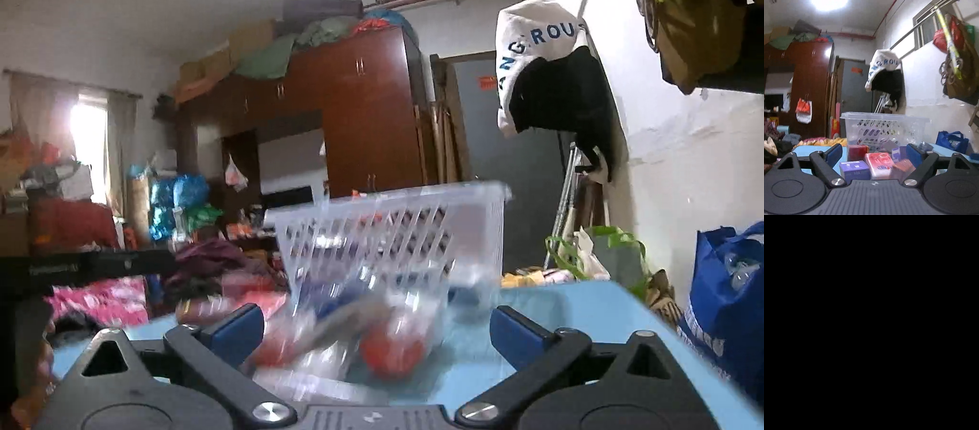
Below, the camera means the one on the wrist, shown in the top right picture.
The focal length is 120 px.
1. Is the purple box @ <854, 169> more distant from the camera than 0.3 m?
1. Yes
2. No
2
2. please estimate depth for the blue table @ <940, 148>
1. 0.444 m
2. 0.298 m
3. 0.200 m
1
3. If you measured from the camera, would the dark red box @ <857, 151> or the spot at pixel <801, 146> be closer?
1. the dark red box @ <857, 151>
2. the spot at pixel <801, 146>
1
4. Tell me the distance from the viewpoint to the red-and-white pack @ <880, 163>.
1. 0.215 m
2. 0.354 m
1
